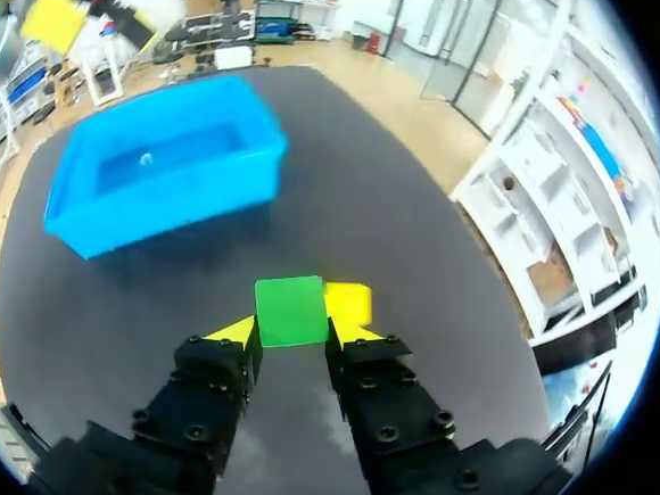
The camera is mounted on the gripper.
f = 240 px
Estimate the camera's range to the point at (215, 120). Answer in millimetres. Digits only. 266
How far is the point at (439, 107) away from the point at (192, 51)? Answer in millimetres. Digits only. 3199
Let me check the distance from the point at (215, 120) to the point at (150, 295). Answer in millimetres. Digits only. 242
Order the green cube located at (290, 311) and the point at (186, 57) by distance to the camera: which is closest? green cube located at (290, 311)
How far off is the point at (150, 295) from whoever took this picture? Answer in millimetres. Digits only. 161
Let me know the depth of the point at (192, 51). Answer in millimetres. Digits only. 1960
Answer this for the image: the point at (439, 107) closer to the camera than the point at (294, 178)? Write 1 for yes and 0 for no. 0
